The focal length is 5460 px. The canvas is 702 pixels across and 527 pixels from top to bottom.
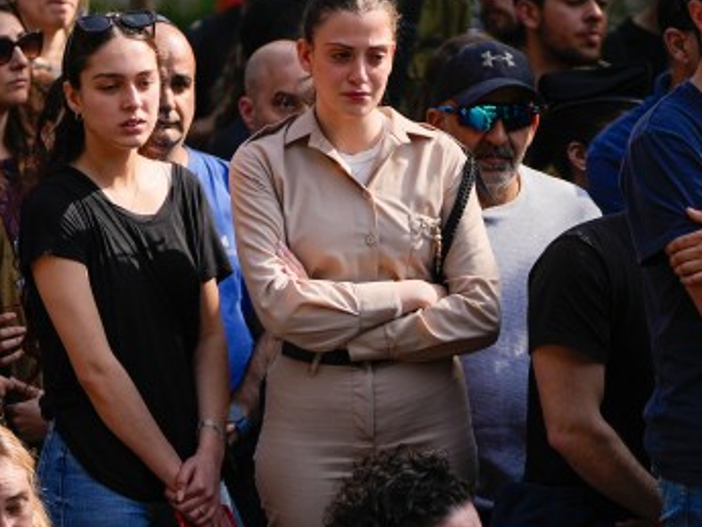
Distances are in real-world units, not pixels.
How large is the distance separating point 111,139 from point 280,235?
52 cm

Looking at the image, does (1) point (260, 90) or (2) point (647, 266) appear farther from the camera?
(1) point (260, 90)

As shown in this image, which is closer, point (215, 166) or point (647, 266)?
point (647, 266)

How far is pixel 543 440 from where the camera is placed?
44.7 ft

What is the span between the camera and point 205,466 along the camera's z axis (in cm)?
1334

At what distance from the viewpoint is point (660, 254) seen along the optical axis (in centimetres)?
1225

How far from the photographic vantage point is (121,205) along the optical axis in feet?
44.8

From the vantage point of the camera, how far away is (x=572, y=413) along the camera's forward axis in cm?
1331

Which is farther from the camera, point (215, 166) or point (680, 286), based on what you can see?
point (215, 166)

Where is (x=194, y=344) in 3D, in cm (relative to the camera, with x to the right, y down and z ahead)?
(-39, 20, 1377)

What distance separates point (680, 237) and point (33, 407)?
2.81 metres

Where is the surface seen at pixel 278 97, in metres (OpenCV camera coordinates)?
(-0.21, -0.48, 15.75)

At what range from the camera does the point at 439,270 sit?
1355 centimetres

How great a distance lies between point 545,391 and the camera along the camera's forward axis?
44.0 ft

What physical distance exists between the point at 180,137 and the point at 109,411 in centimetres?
195

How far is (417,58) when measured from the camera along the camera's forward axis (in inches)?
715

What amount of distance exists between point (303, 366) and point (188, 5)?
16.4 metres

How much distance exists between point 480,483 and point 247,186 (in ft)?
3.90

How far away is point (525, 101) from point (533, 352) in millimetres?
1177

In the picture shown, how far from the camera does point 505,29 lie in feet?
62.0

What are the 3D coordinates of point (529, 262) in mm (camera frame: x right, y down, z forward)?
(466, -3, 14270)
